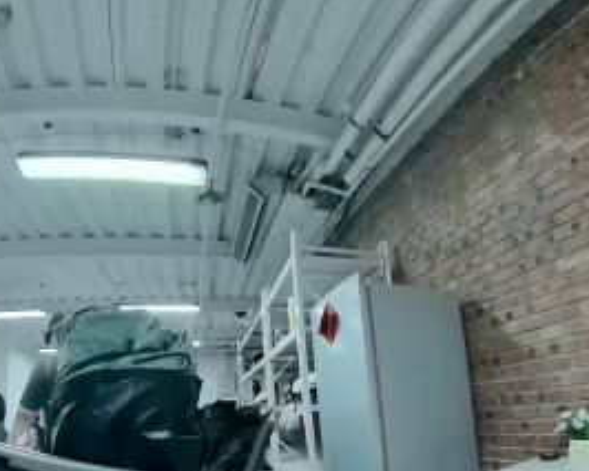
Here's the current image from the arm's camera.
**Is point (x=282, y=65) nearer than 4 feet to the camera or not? Return a boolean.**
false

**distance from camera to point (x=492, y=449)? No need to be exact. Don't use digits.**
three feet

**Which lies at a shorter distance from the camera: point (x=508, y=381) or point (x=105, y=279)?**
point (x=508, y=381)

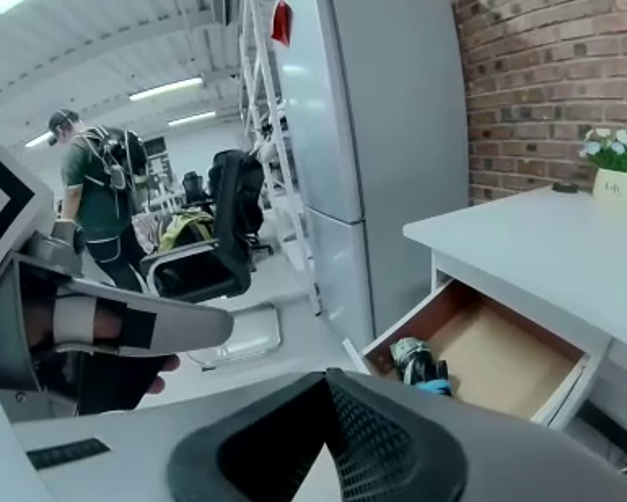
**Is point (x=445, y=250) nearer than 0.57 feet to the camera or not? Return a boolean.**
false

**distance from camera to point (x=163, y=118)? No need to be exact. Don't use digits.**
eleven feet

**Which lies at a shorter distance from the camera: point (x=219, y=39) or point (x=541, y=228)?**
point (x=541, y=228)

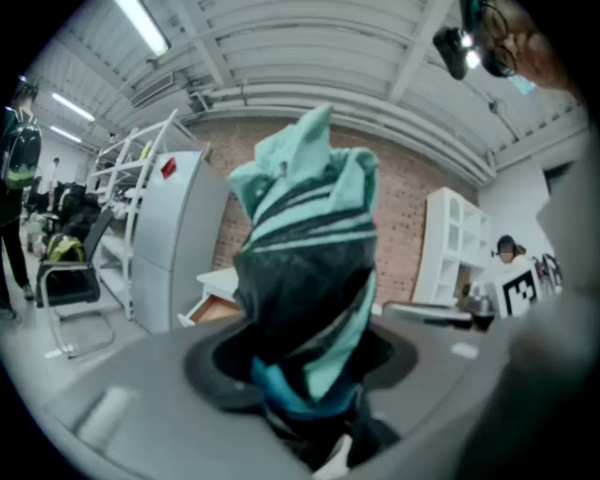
**Is point (x=412, y=270) nearer than 2 feet to the camera or not? Return a boolean.**
false

**distance from camera to point (x=230, y=156)? No need to be exact. Don't use digits.**
five feet

**Which lies at a shorter distance from the camera: point (x=253, y=307) or point (x=387, y=175)?**
point (x=253, y=307)

